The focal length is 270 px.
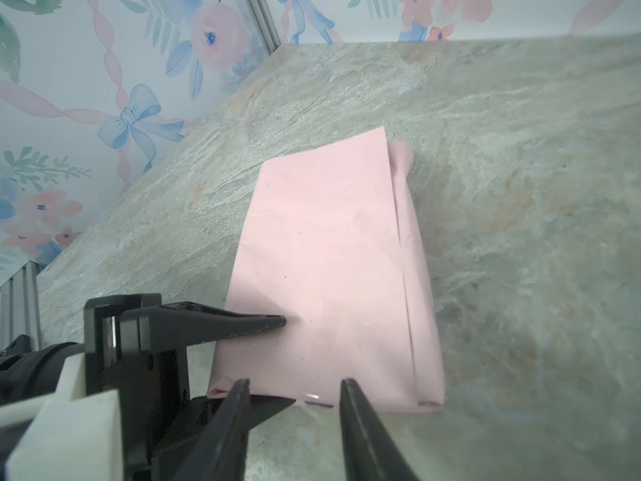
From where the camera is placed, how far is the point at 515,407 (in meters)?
0.184

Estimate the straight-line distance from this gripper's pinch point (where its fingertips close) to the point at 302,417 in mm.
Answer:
144

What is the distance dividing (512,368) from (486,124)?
240 millimetres

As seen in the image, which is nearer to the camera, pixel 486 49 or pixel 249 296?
pixel 249 296

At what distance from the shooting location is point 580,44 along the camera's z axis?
1.101 feet

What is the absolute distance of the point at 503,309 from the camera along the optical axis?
216 millimetres

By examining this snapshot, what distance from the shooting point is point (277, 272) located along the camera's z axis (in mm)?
200

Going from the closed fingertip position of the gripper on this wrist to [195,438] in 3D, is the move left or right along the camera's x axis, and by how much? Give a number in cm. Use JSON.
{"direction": "left", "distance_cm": 5.4}

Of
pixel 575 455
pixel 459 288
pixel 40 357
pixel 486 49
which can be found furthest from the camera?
pixel 486 49

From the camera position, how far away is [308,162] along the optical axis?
24.9cm

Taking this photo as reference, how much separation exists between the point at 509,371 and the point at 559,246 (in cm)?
10.3

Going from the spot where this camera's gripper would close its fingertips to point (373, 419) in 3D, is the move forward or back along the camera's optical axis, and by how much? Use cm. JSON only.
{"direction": "back", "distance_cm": 2.0}

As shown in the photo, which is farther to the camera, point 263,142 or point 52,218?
point 52,218

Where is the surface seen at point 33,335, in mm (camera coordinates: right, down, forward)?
(-439, 136, 368)

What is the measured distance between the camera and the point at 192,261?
346 millimetres

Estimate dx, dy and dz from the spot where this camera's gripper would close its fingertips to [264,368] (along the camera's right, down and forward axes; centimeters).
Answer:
(-2.5, 2.2, 6.7)

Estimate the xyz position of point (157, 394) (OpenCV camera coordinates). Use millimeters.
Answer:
(-90, 79, 140)

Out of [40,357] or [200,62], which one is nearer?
[40,357]

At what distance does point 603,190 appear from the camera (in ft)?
0.794

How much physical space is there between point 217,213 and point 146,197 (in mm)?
201

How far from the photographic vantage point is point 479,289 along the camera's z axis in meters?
0.228

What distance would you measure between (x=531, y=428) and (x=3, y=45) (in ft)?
2.502

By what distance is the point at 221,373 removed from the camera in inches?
6.51

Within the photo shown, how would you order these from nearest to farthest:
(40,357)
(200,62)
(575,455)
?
(40,357) → (575,455) → (200,62)

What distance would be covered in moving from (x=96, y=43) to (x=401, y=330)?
66.7 cm

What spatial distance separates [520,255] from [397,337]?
0.151m

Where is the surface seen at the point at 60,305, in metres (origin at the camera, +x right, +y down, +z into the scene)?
(-0.412, 0.096, 0.387)
